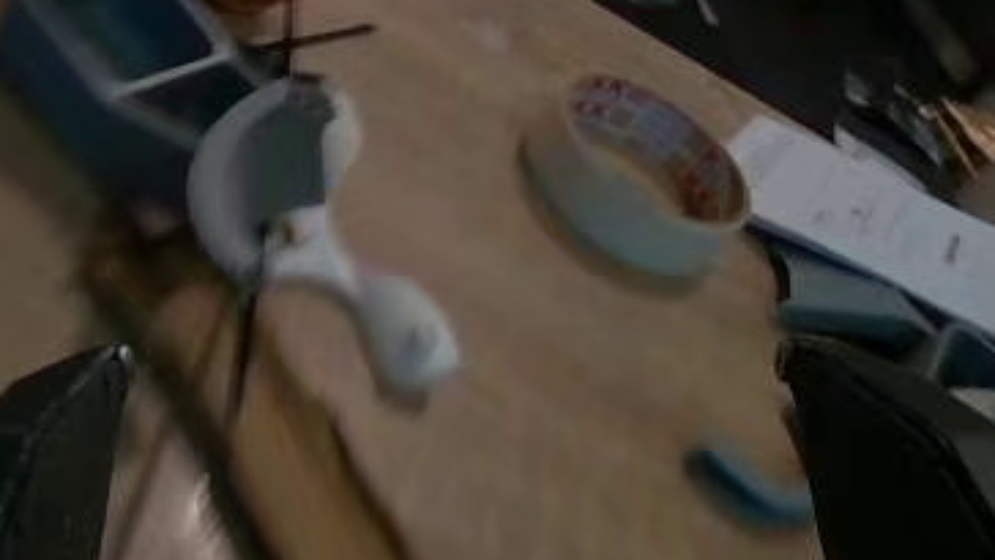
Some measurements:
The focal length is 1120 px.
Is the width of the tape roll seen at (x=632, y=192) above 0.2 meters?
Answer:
no
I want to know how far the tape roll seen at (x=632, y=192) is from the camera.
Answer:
The camera is 42.8 centimeters from the tape roll seen at (x=632, y=192).
